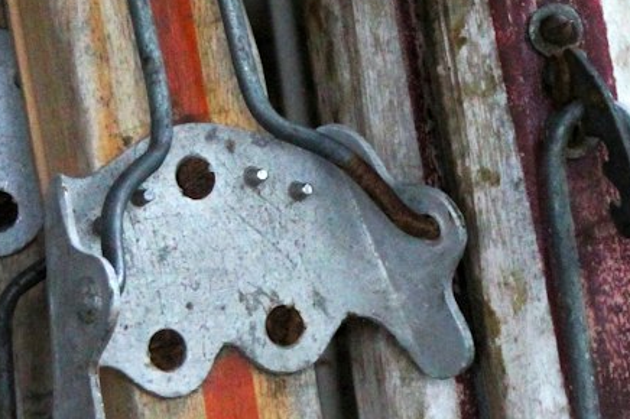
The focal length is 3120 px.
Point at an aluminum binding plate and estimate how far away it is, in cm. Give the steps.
Pixel: (237, 269)
Opposite edges: (51, 299), (461, 234)
Size in pixels = √((461 − 51)² + (299 − 234)²) = 415 px
Real size ≈ 10.8 cm
Distance = focal length × real size ÷ size in pixels = 3120 × 10.8 ÷ 415 = 81.2 cm
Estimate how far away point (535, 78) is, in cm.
80.3
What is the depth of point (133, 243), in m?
0.800
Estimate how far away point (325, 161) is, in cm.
81.1
